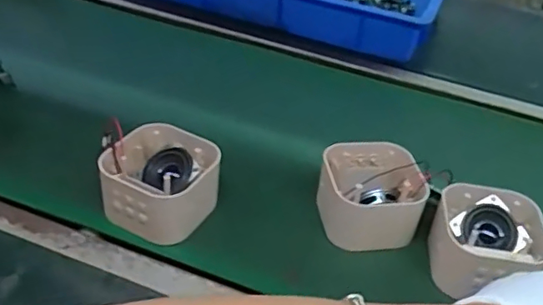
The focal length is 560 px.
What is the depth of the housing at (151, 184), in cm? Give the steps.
Edge pixels: (99, 182), (219, 182)
Physical size ~ 10.9 cm
Apparent size = 219 - 99 = 120 px
Depth = focal length * physical size / apparent size = 560 * 10.9 / 120 = 50.9 cm
